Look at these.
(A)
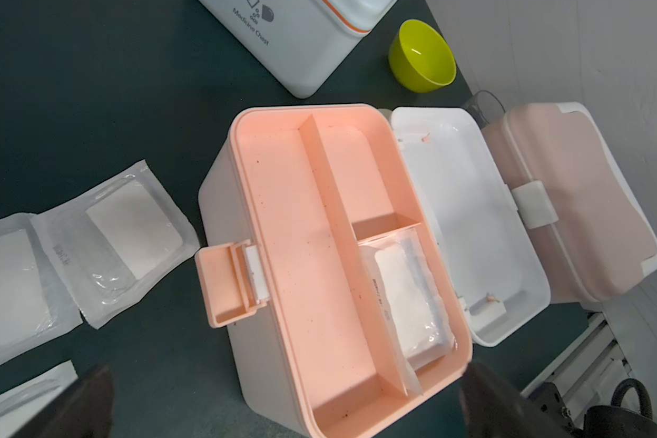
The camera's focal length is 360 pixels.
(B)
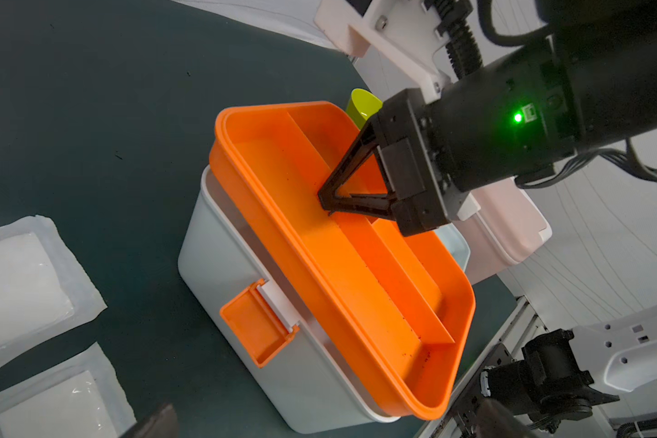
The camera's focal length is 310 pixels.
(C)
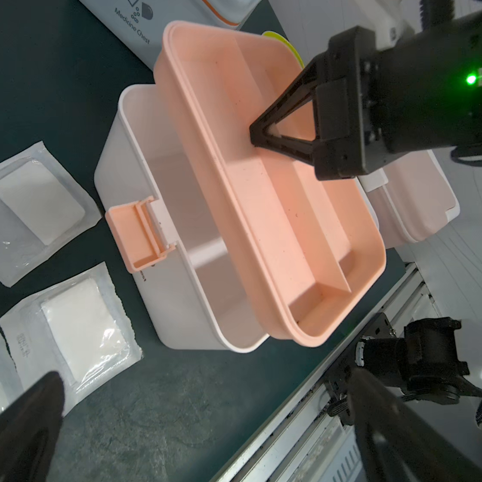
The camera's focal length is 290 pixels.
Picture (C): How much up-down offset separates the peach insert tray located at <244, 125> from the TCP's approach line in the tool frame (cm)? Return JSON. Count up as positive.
{"up_cm": 5.1}
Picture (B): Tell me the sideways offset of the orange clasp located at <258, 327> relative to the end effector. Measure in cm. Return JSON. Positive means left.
{"left_cm": 4.4}
